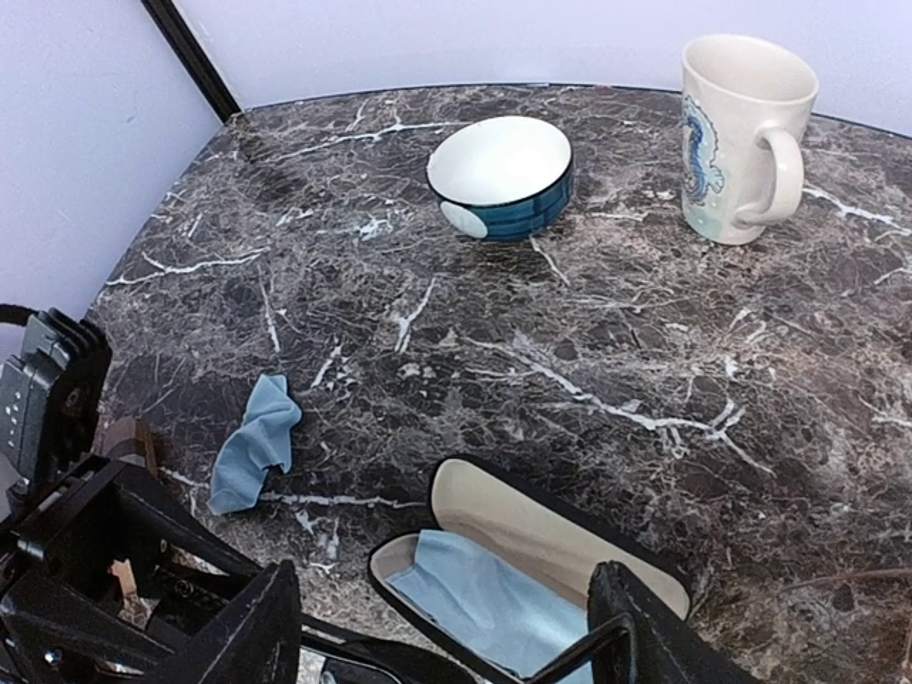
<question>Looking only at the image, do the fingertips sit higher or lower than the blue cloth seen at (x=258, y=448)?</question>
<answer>lower</answer>
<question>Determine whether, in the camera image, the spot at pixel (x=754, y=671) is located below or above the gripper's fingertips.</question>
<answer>below</answer>
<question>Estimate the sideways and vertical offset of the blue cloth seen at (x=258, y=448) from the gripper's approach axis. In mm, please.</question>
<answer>left by 134 mm, down by 124 mm</answer>
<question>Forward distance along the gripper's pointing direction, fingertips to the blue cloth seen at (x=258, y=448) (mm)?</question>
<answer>203 mm</answer>
